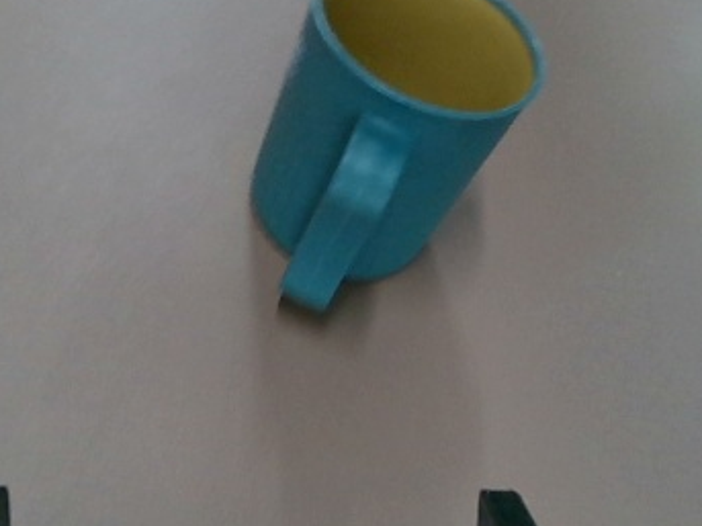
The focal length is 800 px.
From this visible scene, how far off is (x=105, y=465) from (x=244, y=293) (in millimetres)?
79

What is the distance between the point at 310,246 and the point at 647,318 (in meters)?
0.173

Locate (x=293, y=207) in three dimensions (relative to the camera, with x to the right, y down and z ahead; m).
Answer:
(-0.021, -0.020, 0.278)

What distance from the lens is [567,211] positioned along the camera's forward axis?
374 millimetres

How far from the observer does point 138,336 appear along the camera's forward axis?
0.261 m

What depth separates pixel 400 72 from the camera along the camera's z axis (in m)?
0.307

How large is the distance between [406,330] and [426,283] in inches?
1.02

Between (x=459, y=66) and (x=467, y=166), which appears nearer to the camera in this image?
(x=467, y=166)

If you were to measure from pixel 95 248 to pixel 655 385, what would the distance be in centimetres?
22.5

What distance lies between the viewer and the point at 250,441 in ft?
0.835

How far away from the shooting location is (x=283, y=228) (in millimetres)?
288

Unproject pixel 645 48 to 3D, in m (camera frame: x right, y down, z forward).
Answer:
(0.181, -0.133, 0.492)

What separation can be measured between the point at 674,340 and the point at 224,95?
0.720 feet

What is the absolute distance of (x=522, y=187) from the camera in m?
0.373

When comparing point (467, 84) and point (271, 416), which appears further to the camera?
point (467, 84)

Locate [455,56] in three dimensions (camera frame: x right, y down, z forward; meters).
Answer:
(0.039, -0.077, 0.294)

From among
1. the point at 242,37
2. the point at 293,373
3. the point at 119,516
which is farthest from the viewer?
the point at 242,37

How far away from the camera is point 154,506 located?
23.2 centimetres

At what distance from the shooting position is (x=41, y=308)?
0.255m

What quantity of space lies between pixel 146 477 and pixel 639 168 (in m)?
0.295

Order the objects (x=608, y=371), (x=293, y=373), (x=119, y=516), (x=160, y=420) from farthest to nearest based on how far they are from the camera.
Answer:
(x=608, y=371), (x=293, y=373), (x=160, y=420), (x=119, y=516)

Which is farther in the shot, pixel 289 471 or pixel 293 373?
pixel 293 373

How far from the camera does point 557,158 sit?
39.5cm
